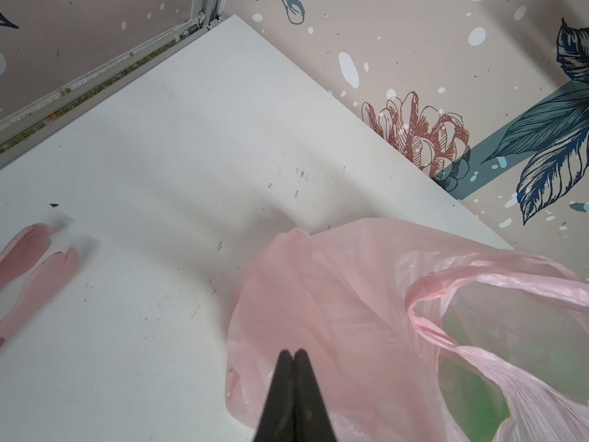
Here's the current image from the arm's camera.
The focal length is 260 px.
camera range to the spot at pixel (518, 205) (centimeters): 57.0
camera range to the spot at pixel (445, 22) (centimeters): 39.9
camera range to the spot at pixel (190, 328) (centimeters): 24.2
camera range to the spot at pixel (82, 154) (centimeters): 25.5
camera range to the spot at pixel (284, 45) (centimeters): 49.2
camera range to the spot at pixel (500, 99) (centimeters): 44.9
